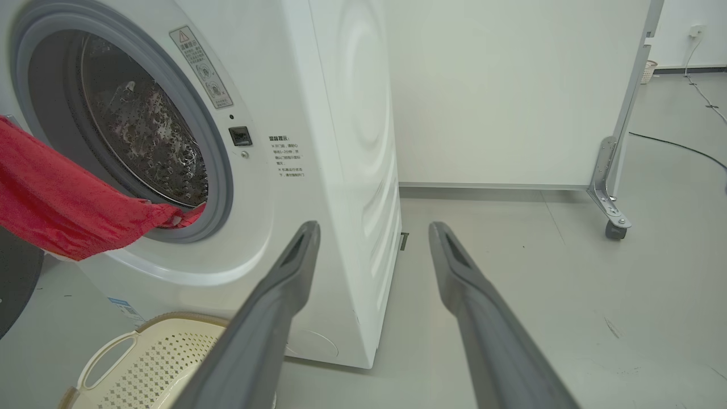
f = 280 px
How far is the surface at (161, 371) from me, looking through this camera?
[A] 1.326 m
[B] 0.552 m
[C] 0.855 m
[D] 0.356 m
B
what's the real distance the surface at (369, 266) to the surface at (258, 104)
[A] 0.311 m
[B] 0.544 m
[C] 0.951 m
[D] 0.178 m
A
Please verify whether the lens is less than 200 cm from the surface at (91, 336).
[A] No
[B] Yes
B
